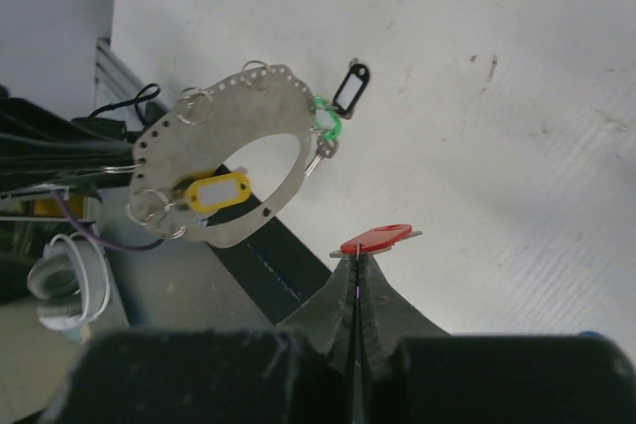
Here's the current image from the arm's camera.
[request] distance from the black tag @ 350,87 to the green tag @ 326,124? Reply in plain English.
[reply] From the black tag @ 350,87 to the green tag @ 326,124 it is 41mm.
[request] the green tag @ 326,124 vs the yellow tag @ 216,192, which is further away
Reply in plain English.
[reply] When the green tag @ 326,124 and the yellow tag @ 216,192 are compared by camera distance, the farther is the green tag.
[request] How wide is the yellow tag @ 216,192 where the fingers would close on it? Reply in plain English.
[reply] The true width of the yellow tag @ 216,192 is 22mm.
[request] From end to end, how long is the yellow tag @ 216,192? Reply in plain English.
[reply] Taking its longest dimension, the yellow tag @ 216,192 measures about 44mm.
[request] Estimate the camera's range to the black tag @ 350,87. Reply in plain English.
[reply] Along the camera's viewing axis, the black tag @ 350,87 is 337mm out.
